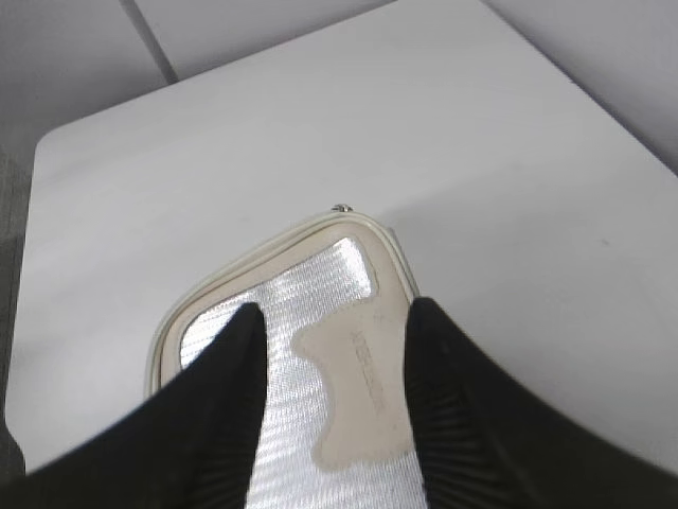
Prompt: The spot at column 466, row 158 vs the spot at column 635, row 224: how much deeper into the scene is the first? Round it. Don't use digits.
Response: Nine centimetres.

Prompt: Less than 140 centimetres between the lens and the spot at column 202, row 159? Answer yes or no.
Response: Yes.

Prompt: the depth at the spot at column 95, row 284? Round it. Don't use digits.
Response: Fifty-two centimetres.

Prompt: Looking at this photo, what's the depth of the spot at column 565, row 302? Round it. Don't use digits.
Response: Thirty-eight centimetres.

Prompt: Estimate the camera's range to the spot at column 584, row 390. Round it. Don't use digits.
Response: Thirty-four centimetres.

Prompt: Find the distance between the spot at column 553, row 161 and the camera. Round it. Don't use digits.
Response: Forty-six centimetres.

